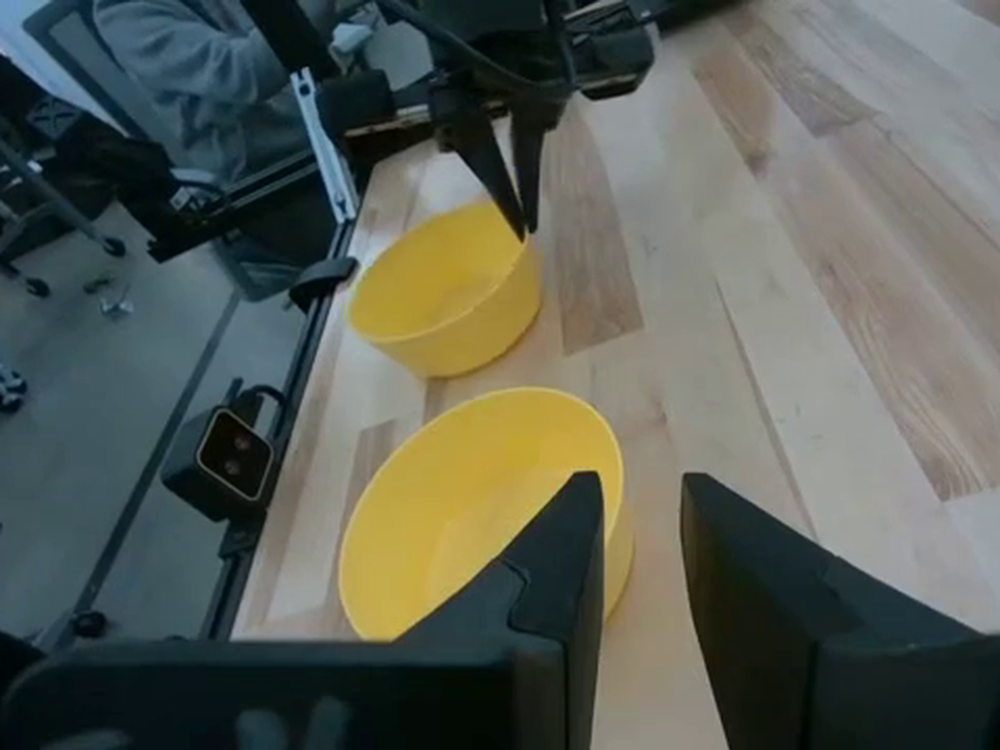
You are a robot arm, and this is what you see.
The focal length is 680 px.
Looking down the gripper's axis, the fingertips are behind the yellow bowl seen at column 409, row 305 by 32.2 cm.
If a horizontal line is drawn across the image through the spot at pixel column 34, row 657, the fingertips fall above it.
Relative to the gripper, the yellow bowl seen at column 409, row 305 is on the left.
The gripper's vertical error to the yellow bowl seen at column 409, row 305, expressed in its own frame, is 5.0 cm down.
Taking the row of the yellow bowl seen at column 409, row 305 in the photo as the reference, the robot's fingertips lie below it.
